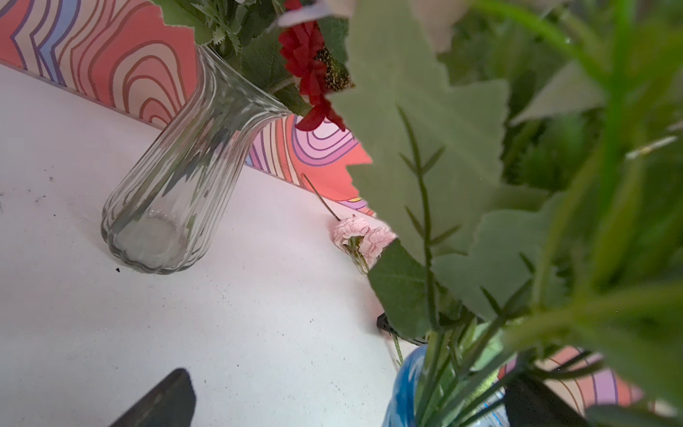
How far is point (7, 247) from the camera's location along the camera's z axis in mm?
263

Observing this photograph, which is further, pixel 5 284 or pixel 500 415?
pixel 5 284

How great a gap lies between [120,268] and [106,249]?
22 mm

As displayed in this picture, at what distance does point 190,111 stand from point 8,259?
176mm

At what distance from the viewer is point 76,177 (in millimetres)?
348

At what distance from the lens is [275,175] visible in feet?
2.257

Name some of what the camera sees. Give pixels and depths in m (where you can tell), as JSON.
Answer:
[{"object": "clear glass vase", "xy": [179, 172]}, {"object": "red sunflower", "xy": [309, 67], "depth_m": 0.181}]

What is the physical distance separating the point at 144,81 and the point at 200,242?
0.973 feet

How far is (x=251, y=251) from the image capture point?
0.447 m

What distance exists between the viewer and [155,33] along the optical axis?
1.490 feet

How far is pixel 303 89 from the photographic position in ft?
0.581

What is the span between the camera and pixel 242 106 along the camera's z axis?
25.3 cm

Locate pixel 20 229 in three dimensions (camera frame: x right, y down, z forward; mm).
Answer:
(-270, 13, 277)

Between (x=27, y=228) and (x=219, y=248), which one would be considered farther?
(x=219, y=248)

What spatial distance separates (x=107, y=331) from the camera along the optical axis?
270mm

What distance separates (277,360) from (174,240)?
0.529 feet

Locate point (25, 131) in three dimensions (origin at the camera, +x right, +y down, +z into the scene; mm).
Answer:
(-333, -82, 345)

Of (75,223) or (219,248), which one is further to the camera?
(219,248)
